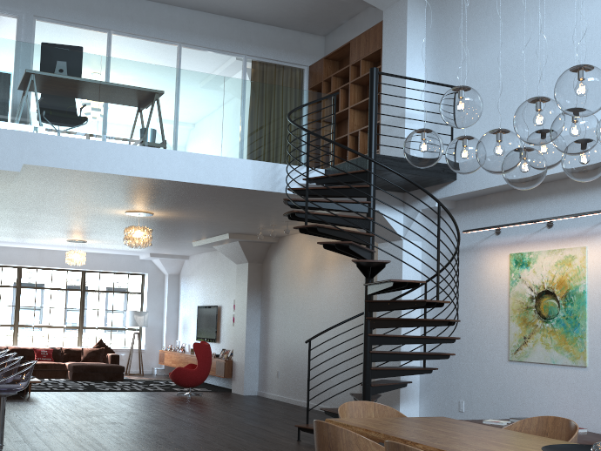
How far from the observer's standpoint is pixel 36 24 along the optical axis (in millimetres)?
11331

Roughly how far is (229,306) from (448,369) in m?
7.49

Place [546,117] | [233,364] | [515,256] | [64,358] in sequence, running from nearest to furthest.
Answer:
[546,117] → [515,256] → [233,364] → [64,358]

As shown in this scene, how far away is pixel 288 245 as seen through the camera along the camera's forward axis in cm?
1406

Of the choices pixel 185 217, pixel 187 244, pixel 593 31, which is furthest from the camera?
pixel 187 244

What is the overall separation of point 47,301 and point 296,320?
26.4 ft

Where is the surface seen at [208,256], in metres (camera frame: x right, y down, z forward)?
(-2.13, 0.72, 17.81)

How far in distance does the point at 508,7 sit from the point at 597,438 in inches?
198

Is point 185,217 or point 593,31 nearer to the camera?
point 593,31

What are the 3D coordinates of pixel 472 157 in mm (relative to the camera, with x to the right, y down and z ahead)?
(1029, -408, 4731)

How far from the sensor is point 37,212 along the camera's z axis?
1201 centimetres

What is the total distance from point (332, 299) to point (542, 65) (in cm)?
520

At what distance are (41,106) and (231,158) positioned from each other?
2.27 meters

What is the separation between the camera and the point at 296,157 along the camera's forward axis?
9.77 m

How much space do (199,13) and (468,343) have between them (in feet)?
22.2

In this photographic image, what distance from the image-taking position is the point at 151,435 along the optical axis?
29.5 ft

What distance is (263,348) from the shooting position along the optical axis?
14.7 metres

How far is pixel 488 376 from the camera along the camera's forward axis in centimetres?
904

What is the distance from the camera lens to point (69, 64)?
8.57 meters

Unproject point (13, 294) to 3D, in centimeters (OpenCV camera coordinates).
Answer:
(-698, 168, 1835)

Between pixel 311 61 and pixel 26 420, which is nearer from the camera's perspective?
pixel 26 420

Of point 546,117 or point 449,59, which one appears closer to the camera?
point 546,117

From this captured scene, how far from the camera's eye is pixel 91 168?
8517 mm
